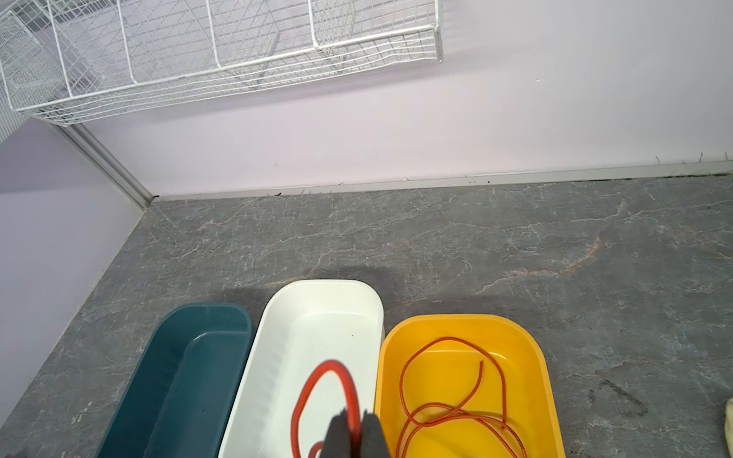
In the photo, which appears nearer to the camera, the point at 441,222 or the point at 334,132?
the point at 441,222

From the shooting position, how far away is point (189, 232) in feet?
2.244

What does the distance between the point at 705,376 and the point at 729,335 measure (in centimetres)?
5.4

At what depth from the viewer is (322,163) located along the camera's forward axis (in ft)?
2.113

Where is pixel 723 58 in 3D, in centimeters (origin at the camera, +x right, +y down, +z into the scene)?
(41.2, -18.3, 41.6)

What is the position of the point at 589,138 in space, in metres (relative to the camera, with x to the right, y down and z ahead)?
(0.327, -0.123, 0.518)

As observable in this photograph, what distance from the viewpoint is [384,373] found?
0.360m

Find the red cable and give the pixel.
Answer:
(297,417)

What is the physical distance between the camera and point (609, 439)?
1.097ft

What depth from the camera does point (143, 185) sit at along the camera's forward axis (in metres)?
0.807

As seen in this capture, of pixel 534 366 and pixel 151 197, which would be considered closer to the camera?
pixel 534 366

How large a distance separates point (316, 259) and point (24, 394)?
551 millimetres

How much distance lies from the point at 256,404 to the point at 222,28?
0.480m

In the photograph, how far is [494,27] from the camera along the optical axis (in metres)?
0.433

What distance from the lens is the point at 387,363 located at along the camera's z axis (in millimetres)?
370

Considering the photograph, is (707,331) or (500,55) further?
(500,55)

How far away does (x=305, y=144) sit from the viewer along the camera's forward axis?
2.033ft

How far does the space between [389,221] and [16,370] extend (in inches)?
29.00
